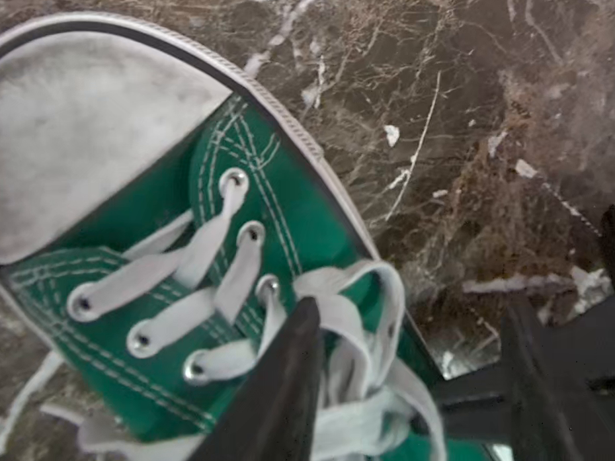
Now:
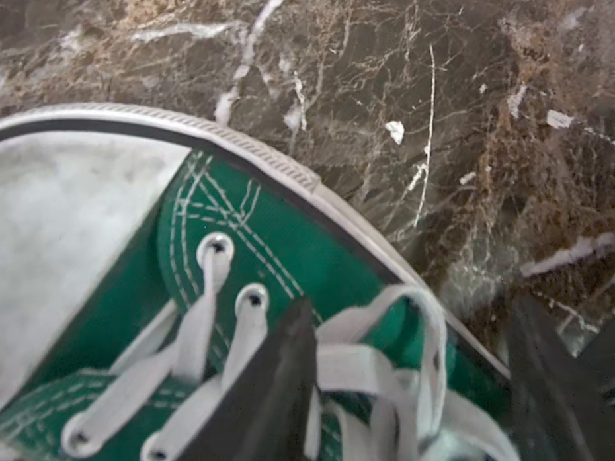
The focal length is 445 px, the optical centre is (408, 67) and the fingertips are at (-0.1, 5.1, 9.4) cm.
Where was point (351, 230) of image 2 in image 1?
[342, 203]
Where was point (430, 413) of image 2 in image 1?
[378, 369]
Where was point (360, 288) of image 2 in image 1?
[339, 253]
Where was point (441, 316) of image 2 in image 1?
[402, 297]
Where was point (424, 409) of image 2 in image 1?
[373, 365]
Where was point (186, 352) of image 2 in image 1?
[192, 260]
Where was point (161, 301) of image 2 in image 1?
[180, 210]
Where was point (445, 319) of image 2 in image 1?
[404, 300]
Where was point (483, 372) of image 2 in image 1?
[420, 352]
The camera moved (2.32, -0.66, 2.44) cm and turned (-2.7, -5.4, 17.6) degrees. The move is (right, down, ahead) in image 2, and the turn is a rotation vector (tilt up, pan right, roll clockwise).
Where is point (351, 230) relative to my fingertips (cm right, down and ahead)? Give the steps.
In image 1: (342, 203)
Lens distortion: small
With the camera's turn undone = (342, 203) rotated by (2.7, 5.4, -17.6) degrees = (424, 187)
Parallax in x = 424 - 351 = 73 px
Pixels from centre = 424 - 408 = 16 px
Depth = (focal length × move right - pixels from centre × move ahead) / parallax = (445 × 2.32 - 16 × 2.44) / 73 = (1032.4 - 39.04) / 73 = 993.36 / 73 = 13.6 cm
Right of the camera ≈ -1.7 cm
Down from the camera ≈ 4.7 cm
From the fingertips = (right, down, depth) - fingertips = (-1.7, 4.7, 13.6) - (-0.1, 5.1, 9.4) = (-1.6, -0.4, 4.2) cm
Would the fingertips close on that exact spot? no
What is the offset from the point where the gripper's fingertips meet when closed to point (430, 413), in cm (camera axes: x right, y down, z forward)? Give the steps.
In image 1: (378, 369)
Lens distortion: small
With the camera's turn undone = (378, 369) rotated by (2.7, 5.4, -17.6) degrees = (507, 331)
Parallax in y = 331 - 413 = -82 px
Pixels from centre = 331 - 67 = 264 px
Depth = (focal length × move down - pixels from centre × move ahead) / parallax = (445 × (-0.66) - 264 × 2.44) / (-82) = (-293.7 - 644.16) / (-82) = -937.86 / (-82) = 11.4 cm
Right of the camera ≈ 0.6 cm
Down from the camera ≈ 8.3 cm
From the fingertips = (right, down, depth) - fingertips = (0.6, 8.3, 11.4) - (-0.1, 5.1, 9.4) = (0.7, 3.2, 2.0) cm
Would the fingertips close on that exact spot? no
